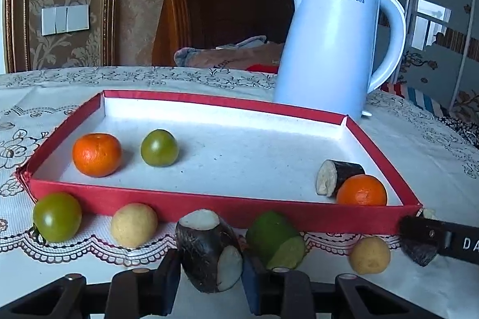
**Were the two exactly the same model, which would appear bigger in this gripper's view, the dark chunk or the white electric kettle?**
The dark chunk

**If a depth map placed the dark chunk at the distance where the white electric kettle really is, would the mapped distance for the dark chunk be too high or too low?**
Too high

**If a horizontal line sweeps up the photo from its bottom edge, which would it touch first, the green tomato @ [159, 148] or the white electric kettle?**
The green tomato

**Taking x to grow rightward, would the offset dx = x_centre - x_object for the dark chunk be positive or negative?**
Negative

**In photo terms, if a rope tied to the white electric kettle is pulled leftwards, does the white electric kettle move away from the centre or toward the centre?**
Toward the centre

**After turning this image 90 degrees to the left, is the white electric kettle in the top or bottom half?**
Top

